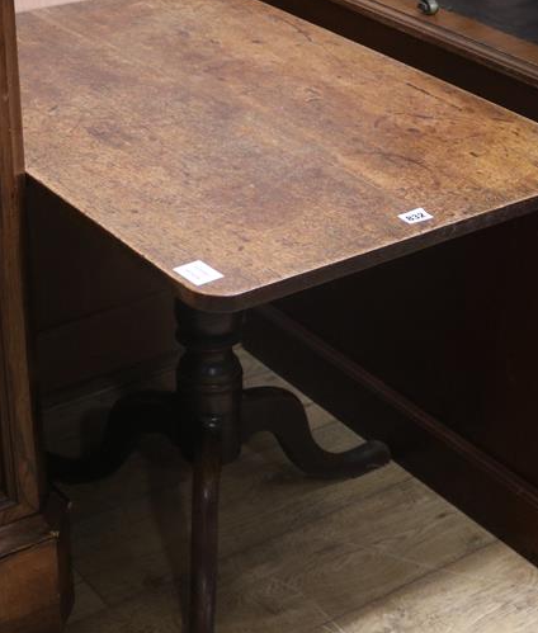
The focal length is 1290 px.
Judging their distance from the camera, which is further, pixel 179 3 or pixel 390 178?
pixel 179 3

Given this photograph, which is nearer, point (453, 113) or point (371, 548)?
point (453, 113)

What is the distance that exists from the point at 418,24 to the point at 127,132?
549 millimetres

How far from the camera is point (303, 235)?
1.43 metres

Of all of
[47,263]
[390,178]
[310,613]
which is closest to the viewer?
[390,178]

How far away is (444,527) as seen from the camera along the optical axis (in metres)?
2.14

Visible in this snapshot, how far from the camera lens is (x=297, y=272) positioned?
1.36m

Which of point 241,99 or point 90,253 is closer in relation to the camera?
point 241,99

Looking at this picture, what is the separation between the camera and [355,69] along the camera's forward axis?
186 centimetres

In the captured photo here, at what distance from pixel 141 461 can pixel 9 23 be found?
1.05m

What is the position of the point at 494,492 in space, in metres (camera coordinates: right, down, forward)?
(0.37, 0.29, 2.09)

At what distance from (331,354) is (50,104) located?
841 mm

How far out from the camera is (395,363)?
7.36 ft

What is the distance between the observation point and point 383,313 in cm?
223

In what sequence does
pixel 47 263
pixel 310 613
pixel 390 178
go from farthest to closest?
pixel 47 263 > pixel 310 613 > pixel 390 178

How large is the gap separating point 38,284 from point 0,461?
687 mm

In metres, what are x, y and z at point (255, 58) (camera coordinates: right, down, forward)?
(-0.02, -0.38, 1.88)

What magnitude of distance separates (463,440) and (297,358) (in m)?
0.43

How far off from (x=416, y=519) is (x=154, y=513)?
1.45 ft

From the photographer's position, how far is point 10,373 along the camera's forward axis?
1.60 meters

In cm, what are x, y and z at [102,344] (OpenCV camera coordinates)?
(-31, 5, 243)

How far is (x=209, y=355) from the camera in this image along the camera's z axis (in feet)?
6.22

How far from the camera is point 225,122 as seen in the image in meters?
1.69
